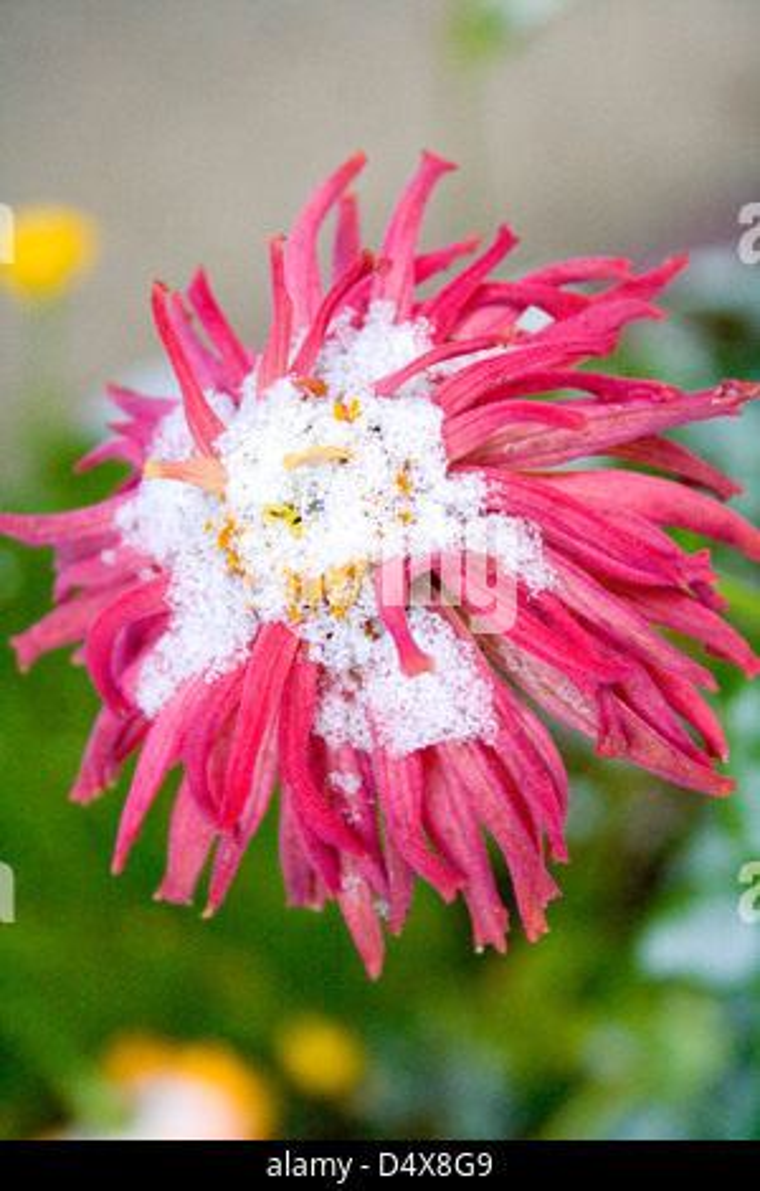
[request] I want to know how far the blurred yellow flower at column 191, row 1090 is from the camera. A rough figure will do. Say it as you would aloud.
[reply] twenty-seven centimetres
